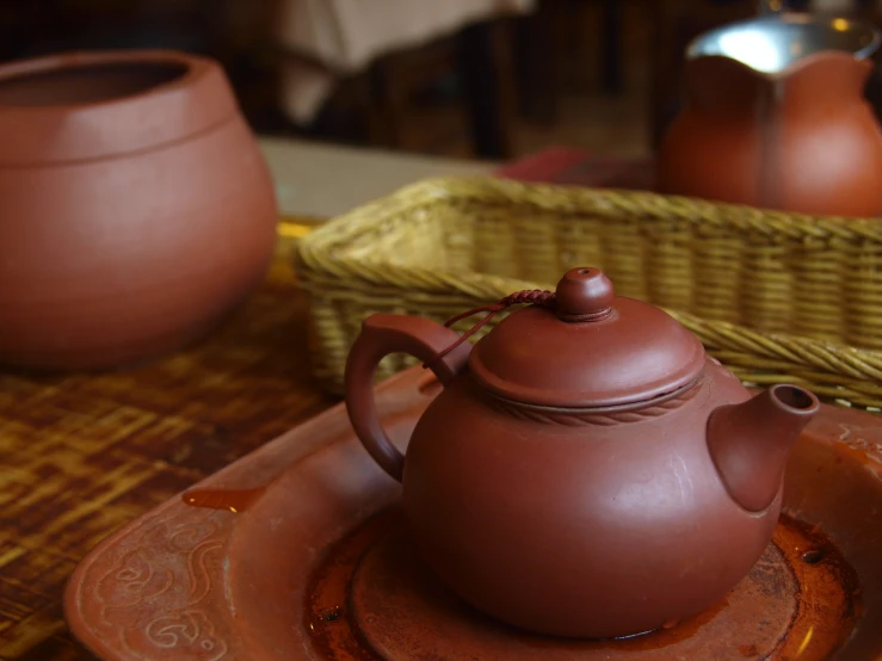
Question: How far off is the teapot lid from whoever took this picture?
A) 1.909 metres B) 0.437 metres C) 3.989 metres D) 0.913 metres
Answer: B) 0.437 metres

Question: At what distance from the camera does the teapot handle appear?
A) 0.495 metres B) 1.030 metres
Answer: A) 0.495 metres

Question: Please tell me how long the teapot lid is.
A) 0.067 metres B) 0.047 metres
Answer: A) 0.067 metres

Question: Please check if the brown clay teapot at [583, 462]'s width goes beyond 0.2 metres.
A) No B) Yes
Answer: A) No

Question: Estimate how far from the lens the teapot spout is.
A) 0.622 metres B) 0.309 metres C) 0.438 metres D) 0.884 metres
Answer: C) 0.438 metres

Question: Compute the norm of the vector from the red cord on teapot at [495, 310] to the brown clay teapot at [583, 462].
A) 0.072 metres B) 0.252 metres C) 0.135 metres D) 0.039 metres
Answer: A) 0.072 metres

